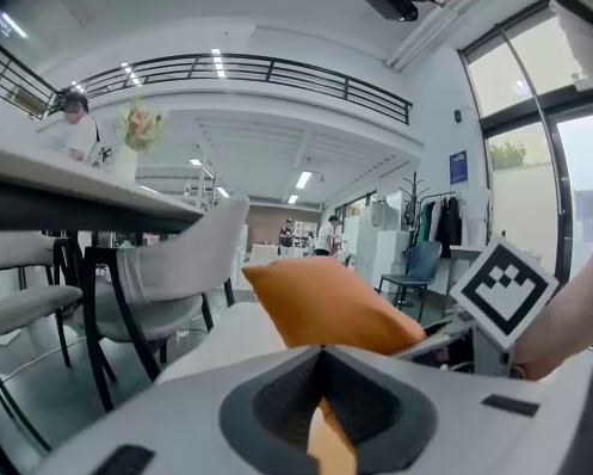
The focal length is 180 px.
### quick check: the spot at pixel (x=448, y=165) or the spot at pixel (x=431, y=139) closer to cam?
the spot at pixel (x=448, y=165)

### Checking: how far is the spot at pixel (x=417, y=156) from my camera right now?
about 2.55 m

### Could you estimate how far the spot at pixel (x=352, y=115) is from the camera?
about 2.35 m

### how far the spot at pixel (x=399, y=246) from the spot at pixel (x=417, y=156)
about 1.61 m

